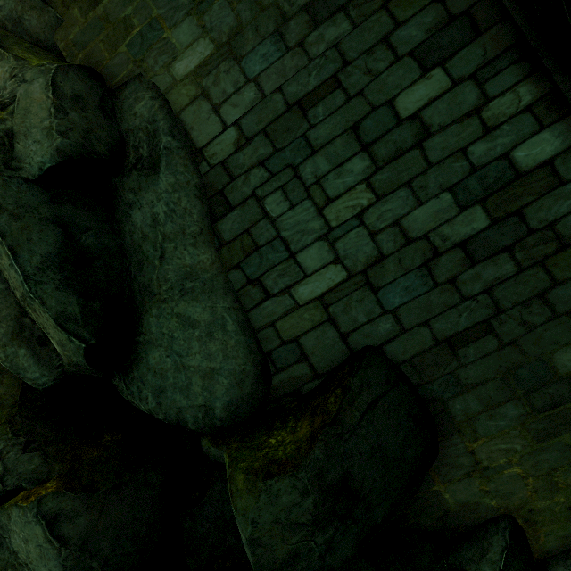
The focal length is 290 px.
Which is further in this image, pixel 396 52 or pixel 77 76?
pixel 77 76

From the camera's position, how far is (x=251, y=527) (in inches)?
148

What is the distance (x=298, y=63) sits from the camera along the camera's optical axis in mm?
4980

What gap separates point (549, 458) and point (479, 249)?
361cm

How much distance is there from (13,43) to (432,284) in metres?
8.89

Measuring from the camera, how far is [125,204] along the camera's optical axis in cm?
558

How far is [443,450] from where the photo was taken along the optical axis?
196 inches

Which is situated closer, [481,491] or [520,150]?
[520,150]

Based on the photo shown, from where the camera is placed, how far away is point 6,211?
4.68 meters

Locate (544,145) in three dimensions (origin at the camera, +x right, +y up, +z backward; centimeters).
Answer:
(399, 215, -439)

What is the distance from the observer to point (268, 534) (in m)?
3.74

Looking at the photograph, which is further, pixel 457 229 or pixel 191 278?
pixel 191 278

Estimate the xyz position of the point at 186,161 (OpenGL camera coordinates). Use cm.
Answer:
(-187, 237, -543)

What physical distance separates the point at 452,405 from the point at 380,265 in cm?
270

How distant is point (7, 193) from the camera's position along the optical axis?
4719mm

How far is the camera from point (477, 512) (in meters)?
4.96

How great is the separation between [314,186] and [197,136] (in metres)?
2.45

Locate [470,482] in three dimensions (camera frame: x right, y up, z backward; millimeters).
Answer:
(3204, -3405, -4941)

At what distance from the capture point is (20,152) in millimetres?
4863

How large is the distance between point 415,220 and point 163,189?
454cm

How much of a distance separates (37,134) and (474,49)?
733cm
